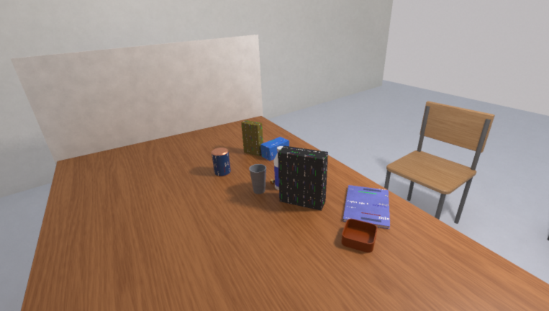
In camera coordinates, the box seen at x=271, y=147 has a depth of 54.4 inches.
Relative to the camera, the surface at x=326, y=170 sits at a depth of 40.2 inches.
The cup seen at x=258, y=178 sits 44.0 inches from the camera.
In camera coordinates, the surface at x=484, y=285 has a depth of 29.8 inches.
